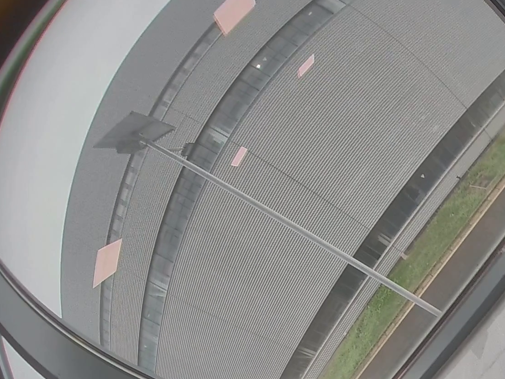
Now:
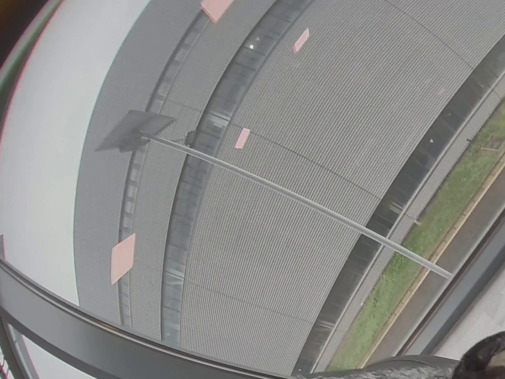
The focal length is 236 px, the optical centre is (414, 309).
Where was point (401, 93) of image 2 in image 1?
[396, 125]
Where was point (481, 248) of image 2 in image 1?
[471, 290]
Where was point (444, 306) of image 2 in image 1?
[431, 348]
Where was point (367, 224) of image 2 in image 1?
[355, 254]
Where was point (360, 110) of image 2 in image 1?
[352, 140]
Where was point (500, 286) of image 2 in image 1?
[489, 330]
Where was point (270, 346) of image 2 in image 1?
out of view
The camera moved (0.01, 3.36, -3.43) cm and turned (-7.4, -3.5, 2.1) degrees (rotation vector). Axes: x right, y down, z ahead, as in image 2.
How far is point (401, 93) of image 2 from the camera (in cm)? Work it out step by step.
Match in image 1: (396, 125)
Lens distortion: too large to triangulate
Depth ~ 41.2 cm
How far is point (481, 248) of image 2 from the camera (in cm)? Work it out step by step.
Match in image 1: (471, 290)
Lens distortion: small
Corrected for the turn = (471, 290) rotated by (7.4, 3.5, -2.1) degrees = (486, 256)
Parallax in y = 256 - 248 = 8 px, too small to triangulate
Depth ~ 71.0 cm
